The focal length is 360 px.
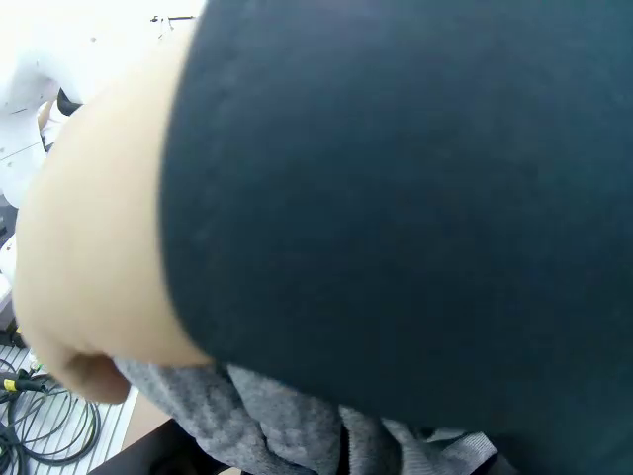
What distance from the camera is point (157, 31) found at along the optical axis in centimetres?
198.8

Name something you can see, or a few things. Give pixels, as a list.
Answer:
- dark sleeve (396, 197)

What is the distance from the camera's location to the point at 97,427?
585 millimetres

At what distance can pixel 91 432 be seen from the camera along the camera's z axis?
568mm

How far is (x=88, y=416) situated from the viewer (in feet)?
1.97

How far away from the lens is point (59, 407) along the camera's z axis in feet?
1.94
